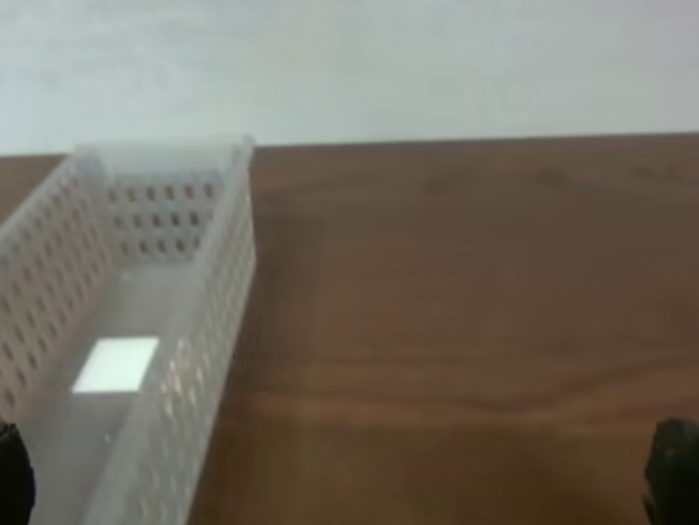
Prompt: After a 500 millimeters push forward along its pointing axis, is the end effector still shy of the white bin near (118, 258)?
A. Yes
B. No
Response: B.

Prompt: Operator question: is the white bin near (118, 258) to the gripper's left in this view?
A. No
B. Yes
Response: B.

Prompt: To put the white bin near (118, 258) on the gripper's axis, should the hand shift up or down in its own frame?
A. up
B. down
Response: B.

